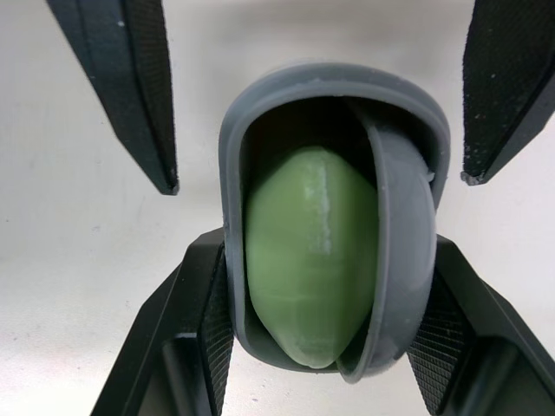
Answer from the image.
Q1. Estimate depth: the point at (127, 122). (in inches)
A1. The camera is 2.5 in from the point at (127, 122).

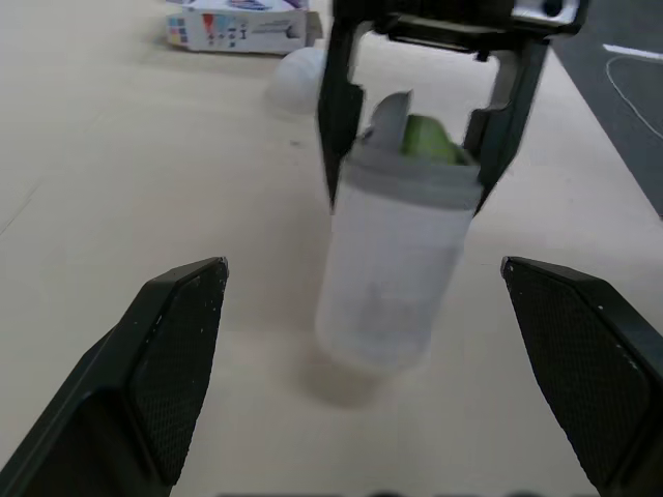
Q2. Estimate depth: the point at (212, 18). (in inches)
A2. The camera is 12.9 in from the point at (212, 18).

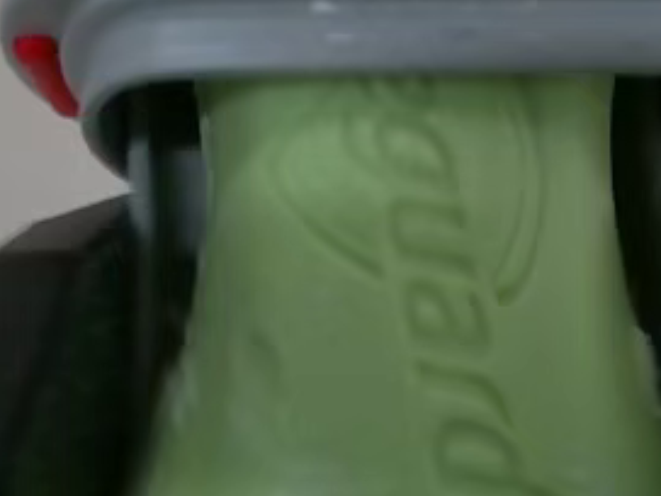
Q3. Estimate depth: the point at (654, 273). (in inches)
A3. The camera is 3.4 in from the point at (654, 273).

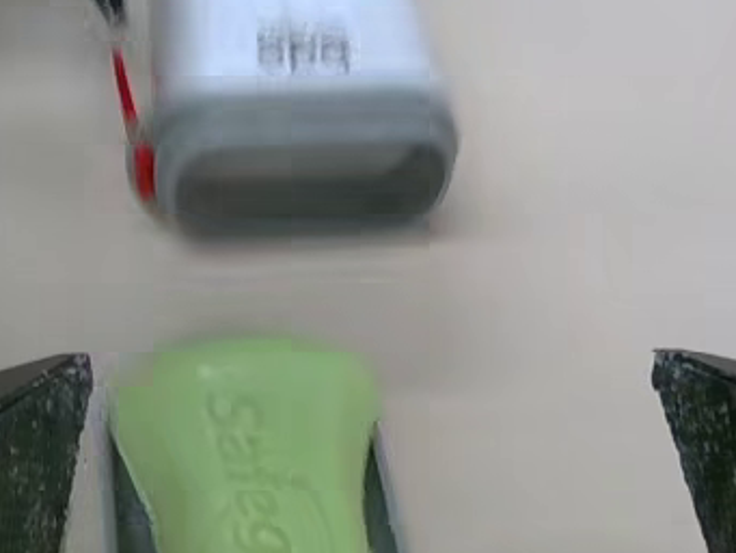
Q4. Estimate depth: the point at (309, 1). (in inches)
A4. The camera is 8.2 in from the point at (309, 1).

